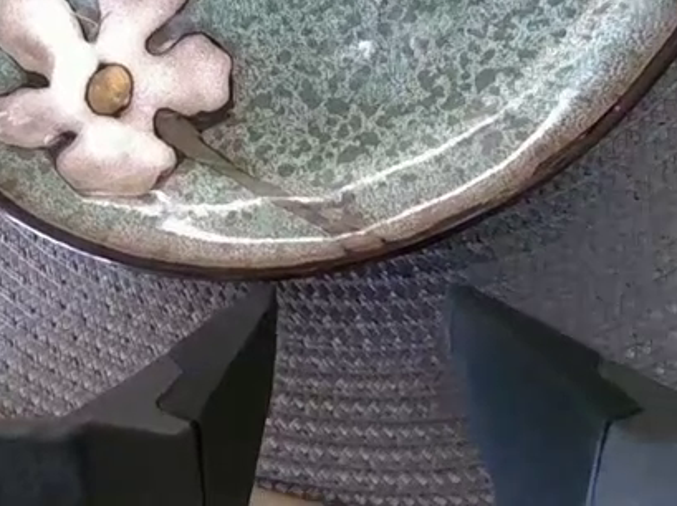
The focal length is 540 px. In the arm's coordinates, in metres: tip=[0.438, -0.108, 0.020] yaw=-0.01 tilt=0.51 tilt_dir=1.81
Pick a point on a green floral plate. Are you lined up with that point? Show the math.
Green floral plate: pixel (244, 98)
Where the gripper would land: (366, 304)
Offset right in the picture ~ -0.029 m
Offset up in the picture ~ 0.052 m
Picture right, in the arm's axes = (cos(yaw), sin(yaw)) = (cos(-0.01), sin(-0.01)) = (1.000, -0.010)
Picture up, in the arm's axes = (-sin(yaw), cos(yaw)) = (0.010, 1.000)
Move = offset right * picture right + offset up * picture up = -0.029 * (1.000, -0.010) + 0.052 * (0.010, 1.000) = (-0.028, 0.052) m
Goal = tip + move = (0.438, -0.108) + (-0.028, 0.052) = (0.410, -0.056) m
Length of the move = sqrt((-0.028)**2 + 0.052**2) = 0.059 m
Lined up (within 0.02 m)? 0.059 >= 0.02, so no
